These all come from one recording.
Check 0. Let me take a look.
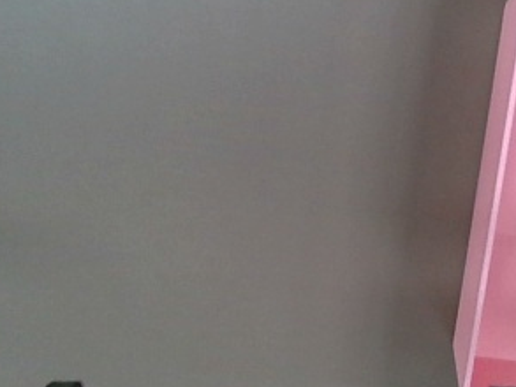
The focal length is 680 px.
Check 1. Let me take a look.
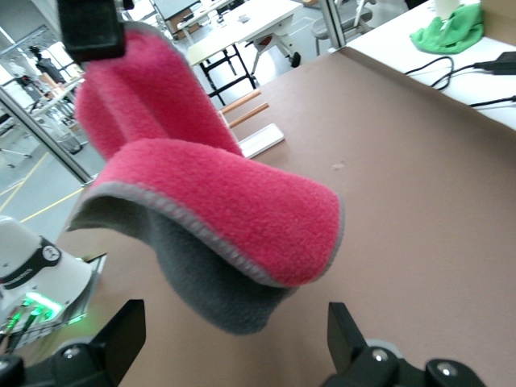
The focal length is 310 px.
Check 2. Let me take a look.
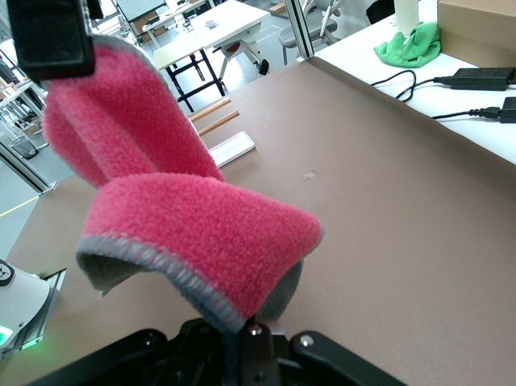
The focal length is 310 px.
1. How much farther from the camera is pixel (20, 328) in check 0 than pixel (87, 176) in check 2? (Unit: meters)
0.476 meters
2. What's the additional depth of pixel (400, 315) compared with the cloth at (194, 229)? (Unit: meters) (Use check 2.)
0.294 meters
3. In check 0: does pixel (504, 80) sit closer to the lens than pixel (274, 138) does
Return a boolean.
True
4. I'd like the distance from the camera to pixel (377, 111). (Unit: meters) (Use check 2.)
0.753 meters
